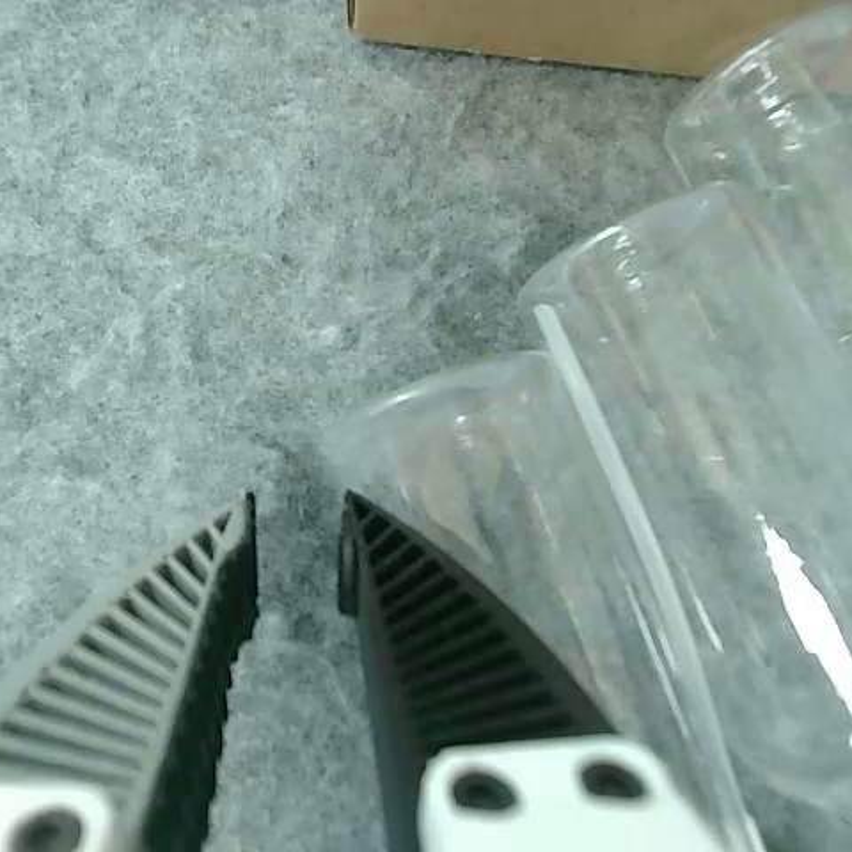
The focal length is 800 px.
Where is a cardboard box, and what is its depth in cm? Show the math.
Location: (673, 36)
Endpoints: (364, 38), (758, 38)
Size in the image = 758 - 364 = 394 px
Actual size ≈ 9.2 cm
Distance from the camera = focal length · actual size / size in the image = 800 · 9.2 / 394 = 18.7 cm
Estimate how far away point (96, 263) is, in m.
0.184
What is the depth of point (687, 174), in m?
0.189
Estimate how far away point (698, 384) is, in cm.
17.1
